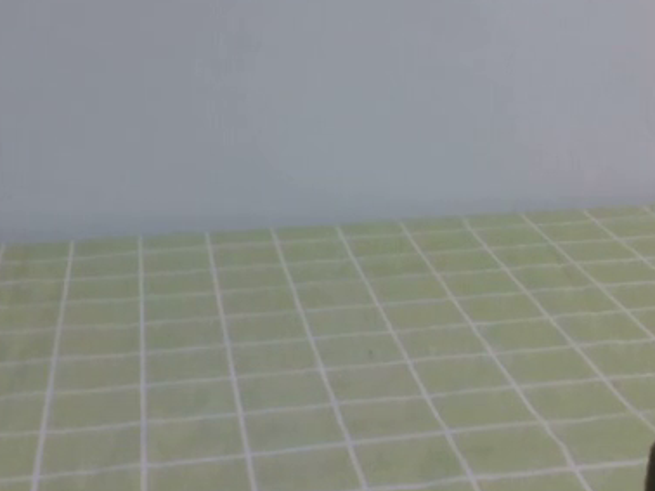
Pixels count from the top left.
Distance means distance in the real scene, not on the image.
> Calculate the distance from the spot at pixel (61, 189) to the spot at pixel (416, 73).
269 millimeters
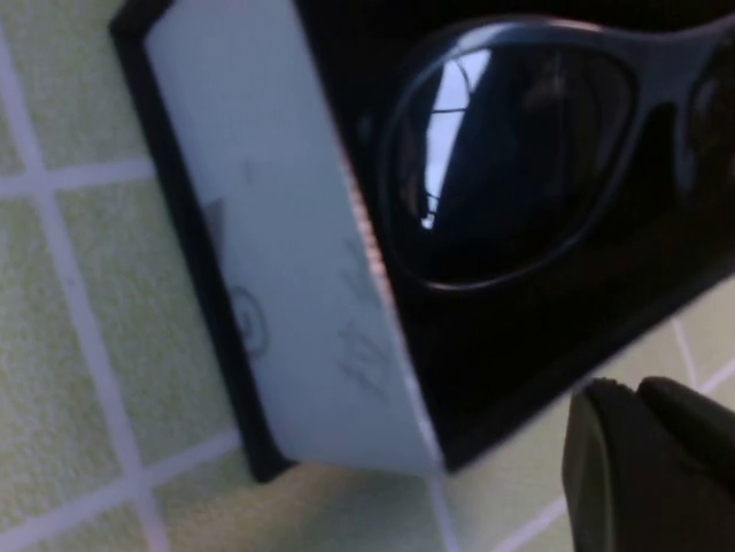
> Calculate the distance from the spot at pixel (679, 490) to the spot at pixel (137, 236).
78 millimeters
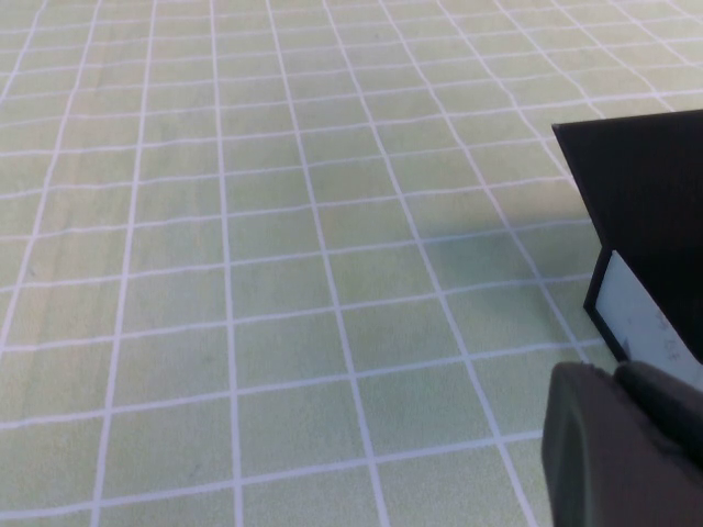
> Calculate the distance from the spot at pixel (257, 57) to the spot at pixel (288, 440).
341 millimeters
